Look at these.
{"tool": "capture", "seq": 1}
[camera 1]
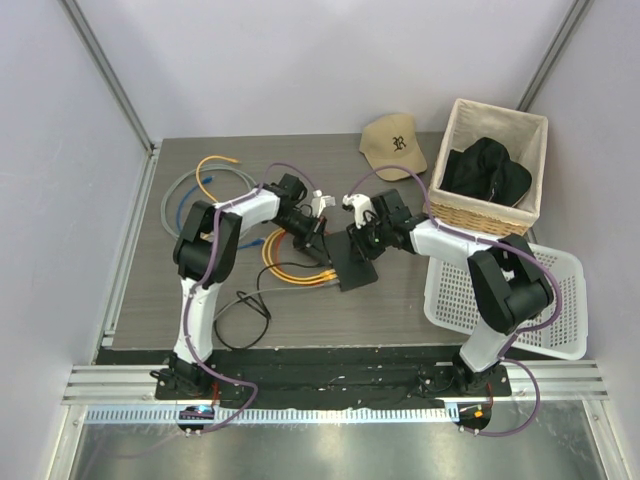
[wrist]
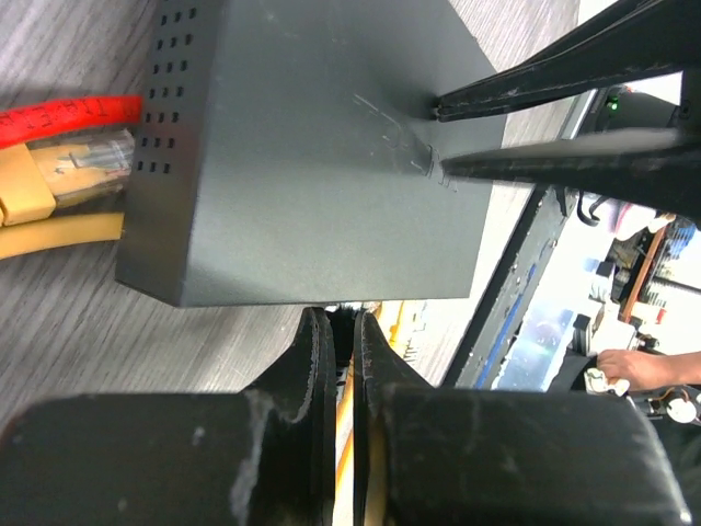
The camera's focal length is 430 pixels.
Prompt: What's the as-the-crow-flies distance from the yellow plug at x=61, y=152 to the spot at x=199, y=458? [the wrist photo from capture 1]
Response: 8.3 centimetres

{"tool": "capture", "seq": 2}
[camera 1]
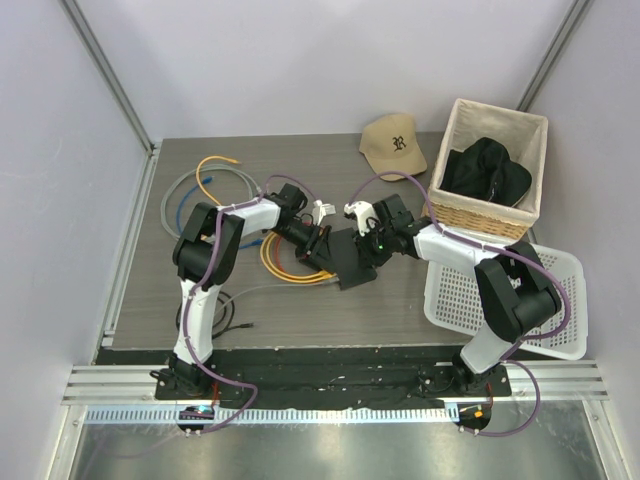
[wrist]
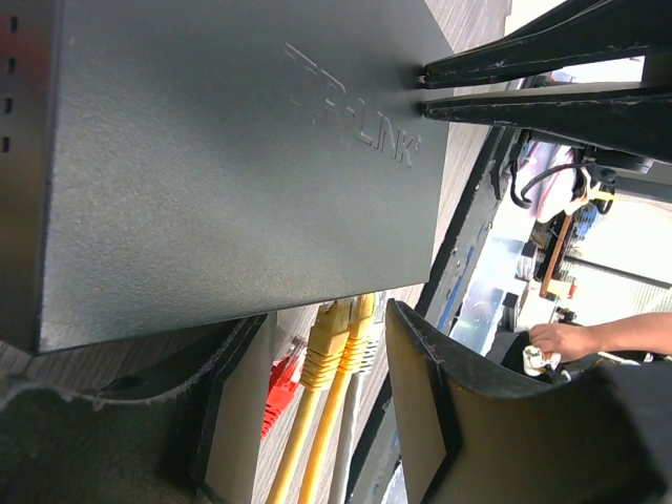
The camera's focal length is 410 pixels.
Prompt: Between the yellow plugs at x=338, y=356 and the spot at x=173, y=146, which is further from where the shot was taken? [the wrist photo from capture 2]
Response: the yellow plugs at x=338, y=356

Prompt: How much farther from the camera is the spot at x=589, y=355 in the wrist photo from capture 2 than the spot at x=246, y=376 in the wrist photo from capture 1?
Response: 75.5 centimetres

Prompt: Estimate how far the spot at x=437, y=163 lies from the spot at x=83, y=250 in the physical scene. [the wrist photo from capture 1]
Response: 11.3 centimetres

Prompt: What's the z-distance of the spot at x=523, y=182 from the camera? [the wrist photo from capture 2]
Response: 51.8 centimetres

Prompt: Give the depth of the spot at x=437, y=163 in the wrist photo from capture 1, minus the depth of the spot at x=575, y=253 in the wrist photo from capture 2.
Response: -323.9 centimetres

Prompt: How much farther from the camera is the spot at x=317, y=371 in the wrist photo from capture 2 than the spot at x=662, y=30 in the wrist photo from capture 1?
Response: 4.6 centimetres

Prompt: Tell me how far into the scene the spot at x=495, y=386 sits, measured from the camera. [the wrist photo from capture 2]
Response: 7.0 centimetres

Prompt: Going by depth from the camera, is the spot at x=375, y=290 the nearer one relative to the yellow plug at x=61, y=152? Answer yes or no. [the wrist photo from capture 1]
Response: no

